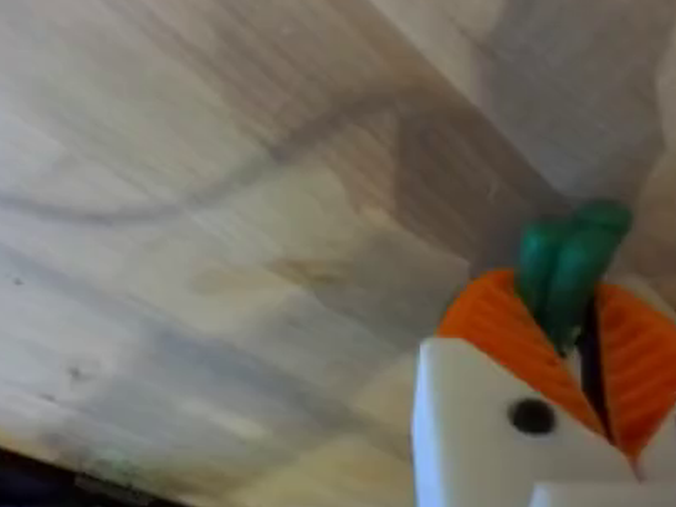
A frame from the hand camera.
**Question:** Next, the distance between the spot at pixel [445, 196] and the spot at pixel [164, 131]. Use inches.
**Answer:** 3.2

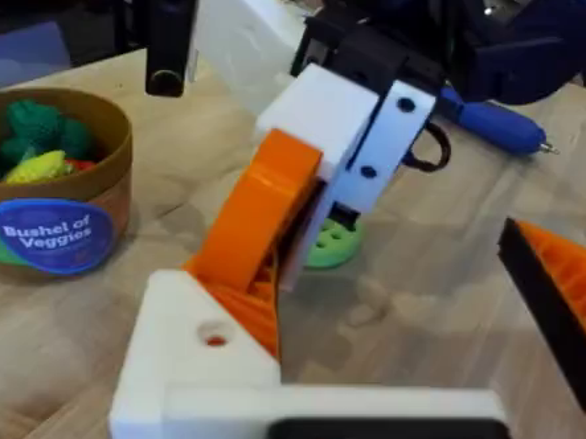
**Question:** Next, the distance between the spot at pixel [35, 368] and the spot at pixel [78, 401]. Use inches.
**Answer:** 1.6

